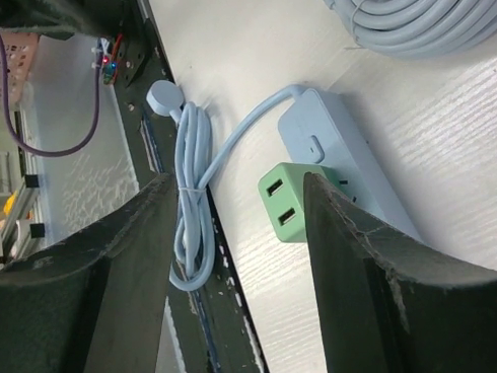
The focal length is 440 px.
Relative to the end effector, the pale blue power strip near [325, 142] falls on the right.
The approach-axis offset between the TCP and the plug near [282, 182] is 0.047m.
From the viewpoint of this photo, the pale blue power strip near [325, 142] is 0.276m away.
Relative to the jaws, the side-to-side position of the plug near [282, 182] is 0.023m right.
